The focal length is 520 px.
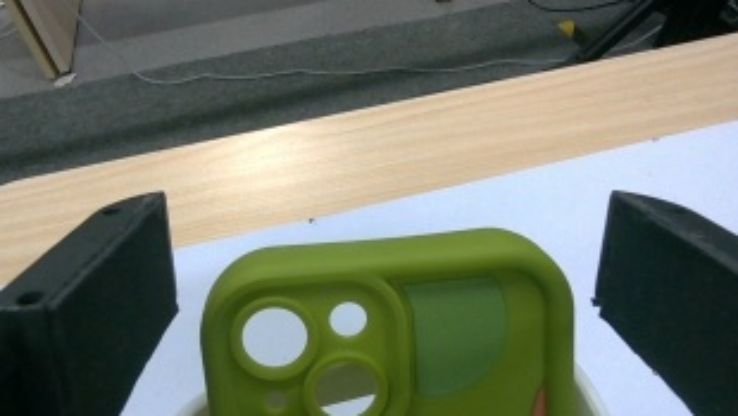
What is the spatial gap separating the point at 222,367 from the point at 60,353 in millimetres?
42

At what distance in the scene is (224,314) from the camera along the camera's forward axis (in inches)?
3.89

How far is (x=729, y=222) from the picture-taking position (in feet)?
0.881

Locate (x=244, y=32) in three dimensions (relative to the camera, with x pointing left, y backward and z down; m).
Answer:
(0.398, -1.597, -0.560)

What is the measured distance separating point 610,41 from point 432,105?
1.171m

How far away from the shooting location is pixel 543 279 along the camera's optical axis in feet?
0.343

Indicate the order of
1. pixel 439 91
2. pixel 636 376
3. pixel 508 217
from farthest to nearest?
pixel 439 91, pixel 508 217, pixel 636 376

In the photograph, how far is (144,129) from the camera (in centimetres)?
132.5

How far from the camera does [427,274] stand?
10.2cm

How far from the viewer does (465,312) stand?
106 millimetres

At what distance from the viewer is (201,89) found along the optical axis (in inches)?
55.92

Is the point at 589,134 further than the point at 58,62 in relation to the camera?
No

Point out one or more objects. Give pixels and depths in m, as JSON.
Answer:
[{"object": "olive-green phone case", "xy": [401, 360], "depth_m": 0.104}]

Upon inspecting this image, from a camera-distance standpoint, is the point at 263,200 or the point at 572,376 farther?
the point at 263,200

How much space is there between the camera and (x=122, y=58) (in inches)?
59.85

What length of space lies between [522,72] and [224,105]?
82.2 cm

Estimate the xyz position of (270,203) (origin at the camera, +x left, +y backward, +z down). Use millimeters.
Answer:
(59, -306, -3)

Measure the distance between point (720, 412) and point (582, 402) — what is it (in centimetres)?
3.9
